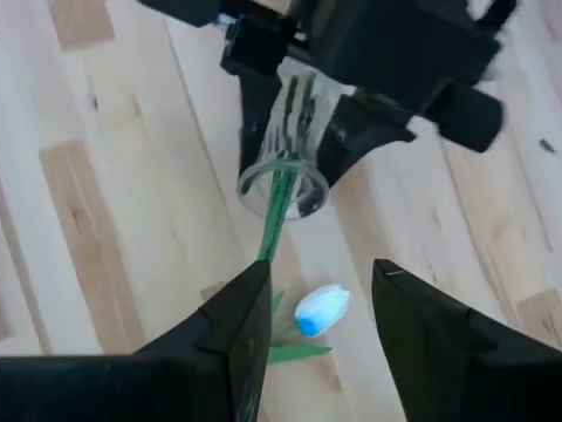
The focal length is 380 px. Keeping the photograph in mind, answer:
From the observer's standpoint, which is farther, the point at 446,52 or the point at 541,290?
the point at 541,290

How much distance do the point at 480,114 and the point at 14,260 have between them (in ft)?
1.13

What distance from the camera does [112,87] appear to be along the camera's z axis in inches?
12.47

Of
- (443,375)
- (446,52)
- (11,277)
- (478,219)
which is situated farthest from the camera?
(478,219)

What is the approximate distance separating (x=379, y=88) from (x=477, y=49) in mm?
32

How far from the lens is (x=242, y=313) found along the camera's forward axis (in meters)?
0.07

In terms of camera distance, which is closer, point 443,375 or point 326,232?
point 443,375

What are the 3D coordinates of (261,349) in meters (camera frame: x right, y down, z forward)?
(-0.004, 0.031, 0.084)

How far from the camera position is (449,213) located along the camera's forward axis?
336 mm

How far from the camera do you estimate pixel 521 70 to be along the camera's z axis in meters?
0.35

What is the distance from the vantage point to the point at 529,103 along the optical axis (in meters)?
0.35

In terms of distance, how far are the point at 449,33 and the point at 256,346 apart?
106 millimetres

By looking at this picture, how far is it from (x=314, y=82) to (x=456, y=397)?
0.17 metres

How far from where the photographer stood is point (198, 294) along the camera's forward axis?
0.31 meters

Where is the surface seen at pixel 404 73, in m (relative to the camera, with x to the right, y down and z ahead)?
(0.040, -0.045, 0.122)

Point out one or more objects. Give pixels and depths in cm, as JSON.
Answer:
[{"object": "white tulip", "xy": [321, 307], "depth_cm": 29.3}]

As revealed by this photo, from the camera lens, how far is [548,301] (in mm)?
339

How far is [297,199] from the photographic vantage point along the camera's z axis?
0.21 meters
